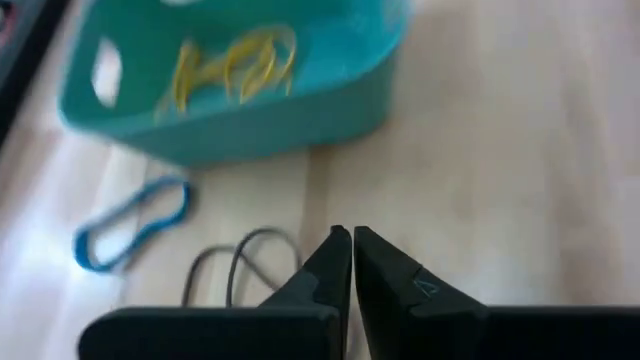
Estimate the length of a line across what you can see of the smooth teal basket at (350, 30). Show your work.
Physical size: about 15.0 cm
Edge pixels: (65, 83), (391, 83)
Size in pixels = 391 - 65 = 326 px
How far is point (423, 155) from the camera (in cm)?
15.9
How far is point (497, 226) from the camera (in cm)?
14.0
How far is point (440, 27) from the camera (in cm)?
18.5
